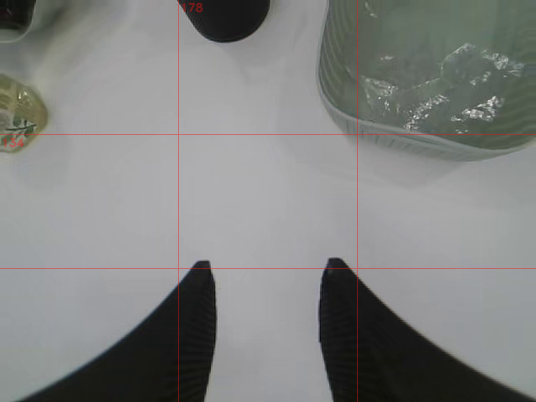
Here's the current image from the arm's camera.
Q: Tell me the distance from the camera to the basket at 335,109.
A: Somewhere near 0.260 metres.
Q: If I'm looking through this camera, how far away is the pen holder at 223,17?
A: 0.338 metres or so.
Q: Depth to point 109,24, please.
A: Looks like 0.406 metres.
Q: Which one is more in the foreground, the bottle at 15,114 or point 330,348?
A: Point 330,348, by the look of it.
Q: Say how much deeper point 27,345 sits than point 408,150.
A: About 0.053 metres.
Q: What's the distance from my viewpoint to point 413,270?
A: The depth is 0.328 metres.
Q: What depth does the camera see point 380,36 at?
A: It's roughly 0.348 metres from the lens.
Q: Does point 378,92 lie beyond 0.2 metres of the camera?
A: Yes.
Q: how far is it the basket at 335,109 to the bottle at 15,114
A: Estimated: 0.285 metres.
